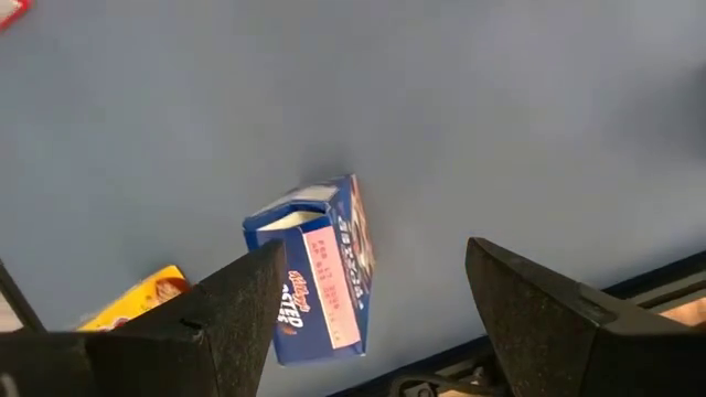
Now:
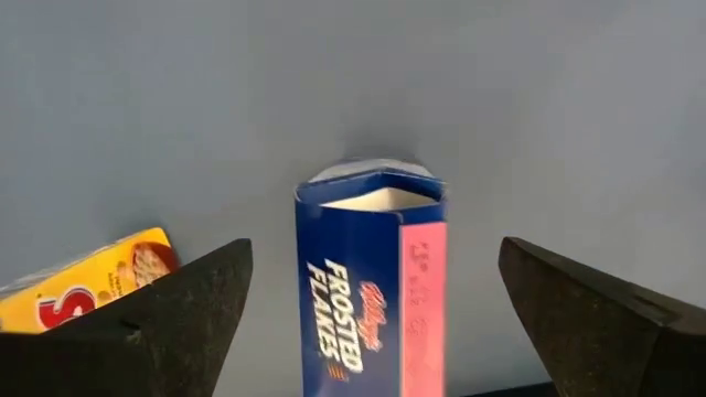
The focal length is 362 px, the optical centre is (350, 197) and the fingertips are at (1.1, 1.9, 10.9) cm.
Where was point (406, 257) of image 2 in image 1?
[310, 251]
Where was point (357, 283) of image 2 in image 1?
[287, 273]
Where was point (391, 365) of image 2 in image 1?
[319, 319]
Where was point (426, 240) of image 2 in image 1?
[321, 239]
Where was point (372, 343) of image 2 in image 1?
[304, 307]
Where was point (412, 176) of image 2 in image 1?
[307, 203]
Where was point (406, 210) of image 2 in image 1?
[304, 223]
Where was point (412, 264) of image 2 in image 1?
[315, 255]
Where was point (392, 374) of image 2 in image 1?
[321, 324]
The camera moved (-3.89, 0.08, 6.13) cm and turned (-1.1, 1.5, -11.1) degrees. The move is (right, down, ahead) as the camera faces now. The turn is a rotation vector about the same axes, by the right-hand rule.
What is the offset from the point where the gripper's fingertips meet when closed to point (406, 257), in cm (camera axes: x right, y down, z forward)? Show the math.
In image 1: (310, 251)
Lens distortion: small
With the camera's turn undone = (310, 251) rotated by (1.1, -1.5, 11.1) degrees = (292, 235)
Parallax in x = 292 - 406 = -114 px
Pixels from centre = 292 - 350 = -58 px
Depth = (focal length * move right - pixels from centre * move ahead) / parallax = (362 * (-3.89) - (-58) * 6.13) / (-114) = (-1408.18 - (-355.54)) / (-114) = -1052.64 / (-114) = 9.2 cm
Right of the camera = (x - centre x) * depth / focal length = (406 - 350) * 9.2 / 362 = 1.4 cm
Down from the camera = (y - centre y) * depth / focal length = (257 - 197) * 9.2 / 362 = 1.5 cm
From the fingertips = (right, down, depth) - fingertips = (1.4, 1.5, 9.2) - (1.1, 1.9, 10.9) = (0.3, -0.4, -1.7) cm
Between the fingers? yes
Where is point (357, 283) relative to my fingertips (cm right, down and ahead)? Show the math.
In image 1: (287, 273)
Lens distortion: small
With the camera's turn undone = (287, 273) rotated by (1.1, -1.5, 11.1) degrees = (265, 252)
Parallax in x = 265 - 357 = -92 px
Pixels from centre = 265 - 350 = -85 px
Depth = (focal length * move right - pixels from centre * move ahead) / parallax = (362 * (-3.89) - (-85) * 6.13) / (-92) = (-1408.18 - (-521.05)) / (-92) = -887.13 / (-92) = 9.6 cm
Right of the camera = (x - centre x) * depth / focal length = (357 - 350) * 9.6 / 362 = 0.2 cm
Down from the camera = (y - centre y) * depth / focal length = (283 - 197) * 9.6 / 362 = 2.3 cm
From the fingertips = (right, down, depth) - fingertips = (0.2, 2.3, 9.6) - (1.1, 1.9, 10.9) = (-0.9, 0.4, -1.3) cm
Between the fingers? yes
